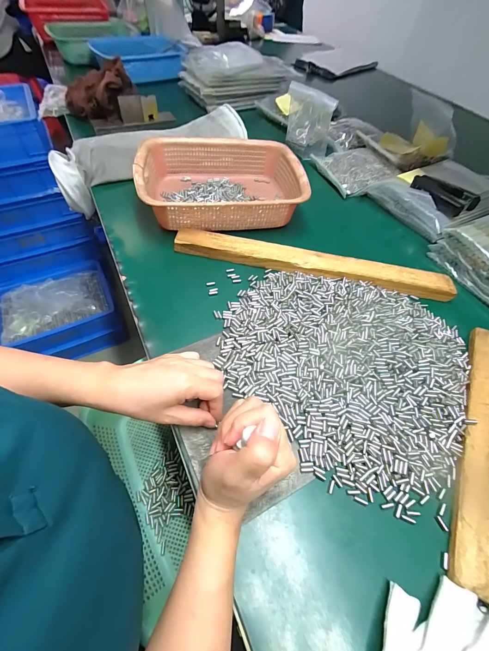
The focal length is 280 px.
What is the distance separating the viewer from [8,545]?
0.147 m

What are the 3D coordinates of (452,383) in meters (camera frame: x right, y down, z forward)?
(0.256, 0.071, 0.348)

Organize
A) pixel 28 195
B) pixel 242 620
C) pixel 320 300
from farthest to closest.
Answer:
1. pixel 28 195
2. pixel 320 300
3. pixel 242 620

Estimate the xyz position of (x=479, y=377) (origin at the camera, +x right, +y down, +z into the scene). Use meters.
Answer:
(0.300, 0.066, 0.362)

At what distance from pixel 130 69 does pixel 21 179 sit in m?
0.477

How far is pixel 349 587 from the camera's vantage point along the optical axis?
0.246 metres

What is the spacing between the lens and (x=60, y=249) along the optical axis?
1.103m

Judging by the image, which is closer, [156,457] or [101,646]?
[101,646]

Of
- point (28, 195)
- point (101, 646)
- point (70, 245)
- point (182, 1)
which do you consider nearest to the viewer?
point (101, 646)

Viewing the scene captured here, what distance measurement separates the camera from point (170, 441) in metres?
0.433

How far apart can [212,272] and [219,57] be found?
641 millimetres

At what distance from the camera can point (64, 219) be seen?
1.029 meters

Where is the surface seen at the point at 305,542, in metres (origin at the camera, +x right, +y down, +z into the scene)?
(0.057, 0.203, 0.265)

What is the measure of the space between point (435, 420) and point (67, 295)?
116.0 cm

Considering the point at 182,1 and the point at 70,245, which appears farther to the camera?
the point at 182,1

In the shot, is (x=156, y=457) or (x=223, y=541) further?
(x=156, y=457)

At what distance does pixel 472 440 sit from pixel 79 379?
1.388ft

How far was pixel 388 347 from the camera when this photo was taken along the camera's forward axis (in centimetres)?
37.5

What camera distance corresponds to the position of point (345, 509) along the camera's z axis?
282 mm

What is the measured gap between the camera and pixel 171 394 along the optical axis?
0.273 meters

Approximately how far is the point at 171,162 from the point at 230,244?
25.2cm

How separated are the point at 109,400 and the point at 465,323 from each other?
0.554 meters

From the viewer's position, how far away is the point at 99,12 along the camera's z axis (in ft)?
3.627
